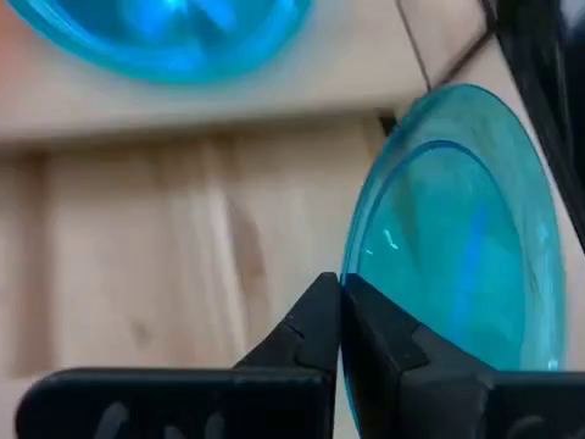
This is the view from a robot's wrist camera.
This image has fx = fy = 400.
### Give me the range from the camera to the spot at pixel 265,162.
23.7 cm

### Which one is closer up, the spot at pixel 541,132 or the spot at pixel 343,118?
The spot at pixel 343,118

### Which one is closer to the lens, the spot at pixel 566,129 or the spot at pixel 243,331, in this image?
The spot at pixel 243,331

### Is the spot at pixel 261,94 at less than 33 cm from the camera? Answer yes or no.
Yes

### Looking at this photo, what's the depth of the spot at pixel 23,35?
20.3 cm

### How far is the spot at pixel 541,132 located from the spot at pixel 566,129?
2.4 cm

